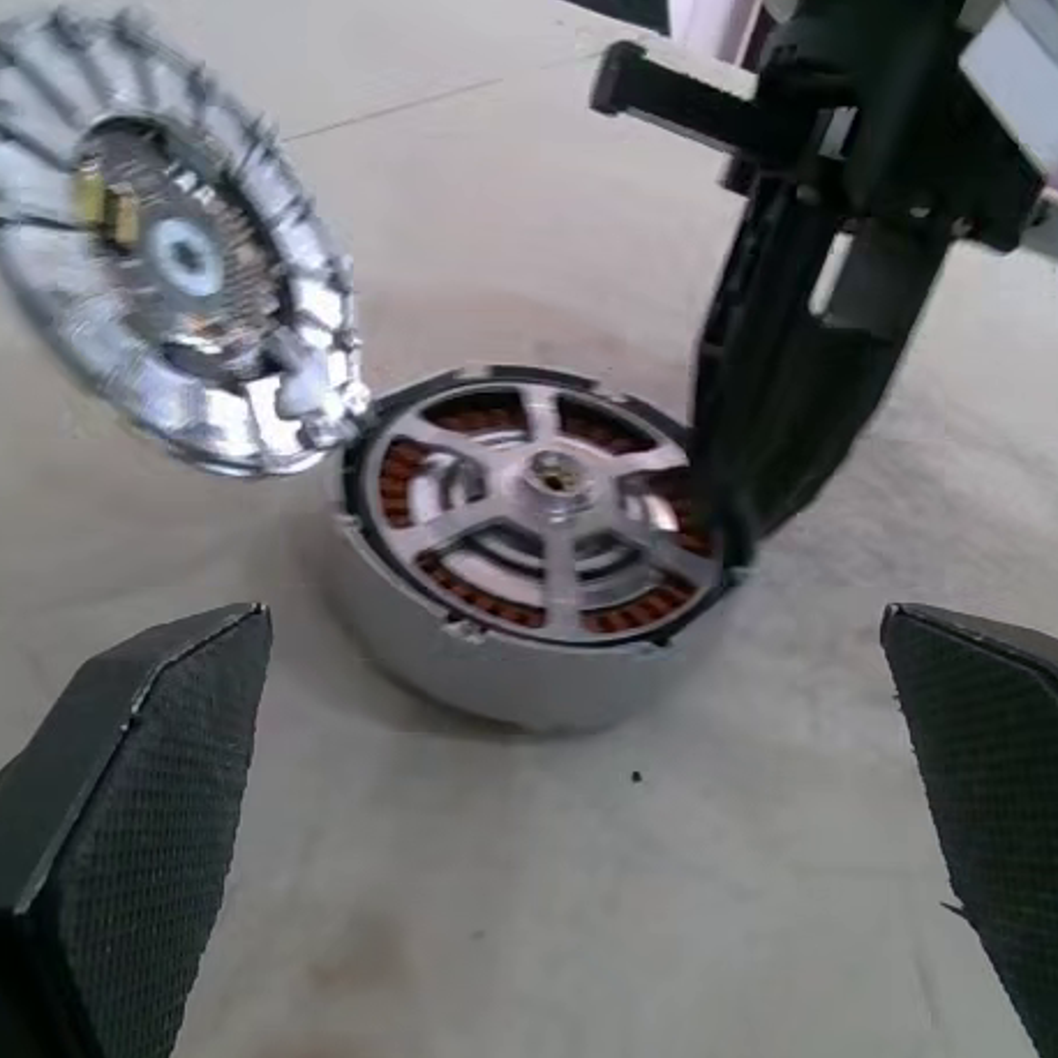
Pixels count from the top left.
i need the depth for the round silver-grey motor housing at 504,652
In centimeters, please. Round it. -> About 18 centimeters.
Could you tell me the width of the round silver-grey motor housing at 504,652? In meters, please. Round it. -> 0.09 meters, roughly.
